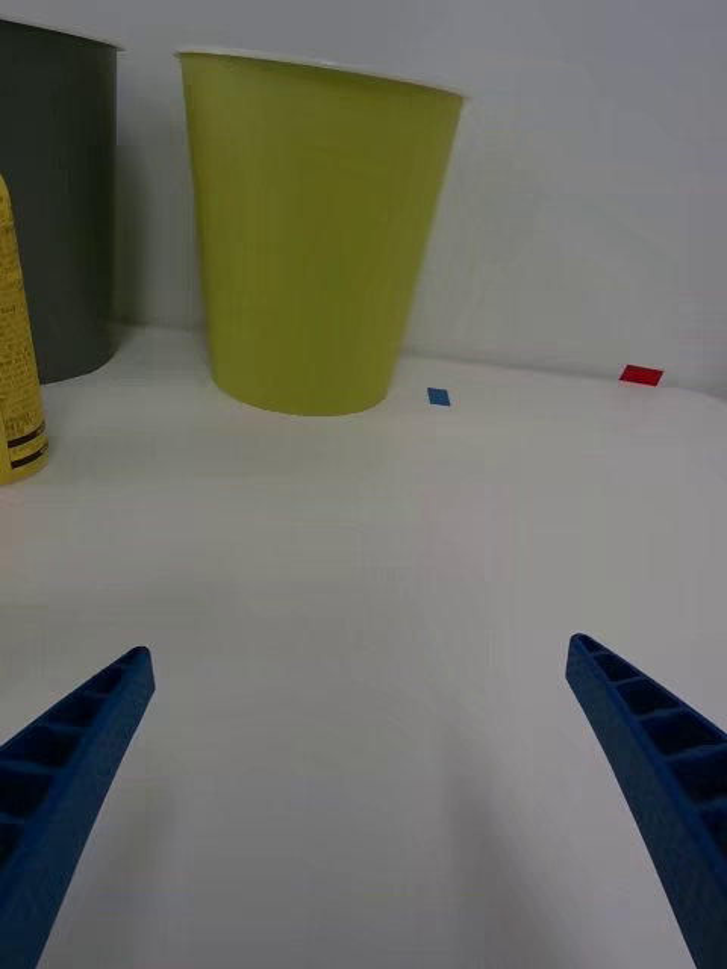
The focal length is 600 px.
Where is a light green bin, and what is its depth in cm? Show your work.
Position in the image: (317, 244)
Endpoints: (253, 405), (323, 64)
Size in pixels = √((323 − 253)² + (405 − 64)²) = 348 px
Physical size ≈ 23.2 cm
Distance from the camera = focal length × physical size ÷ size in pixels = 600 × 23.2 ÷ 348 = 40.0 cm
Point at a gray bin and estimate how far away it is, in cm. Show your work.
Position in the image: (52, 214)
Endpoints: (59, 32), (59, 380)
Size in pixels = 380 − 32 = 348 px
Physical size ≈ 22.7 cm
Distance from the camera = focal length × physical size ÷ size in pixels = 600 × 22.7 ÷ 348 = 39.1 cm
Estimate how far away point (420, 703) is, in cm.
24.9
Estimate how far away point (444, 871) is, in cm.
19.3
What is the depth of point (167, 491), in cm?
35.7
